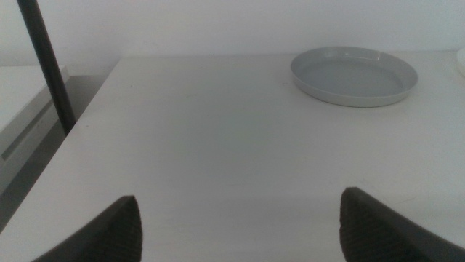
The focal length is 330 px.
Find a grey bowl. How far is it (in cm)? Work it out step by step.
Position in the image: (354, 76)
Endpoints: (293, 72), (416, 81)
Size in the image = sqrt((416 - 293)^2 + (81 - 72)^2) = 123 px
True size: about 18.2 cm
Depth = focal length * true size / size in the image = 330 * 18.2 / 123 = 48.8 cm
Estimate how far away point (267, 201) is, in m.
0.31
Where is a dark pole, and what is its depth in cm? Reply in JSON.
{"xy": [62, 100], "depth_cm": 42.9}
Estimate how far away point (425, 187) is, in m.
0.32
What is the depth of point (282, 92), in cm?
50.1
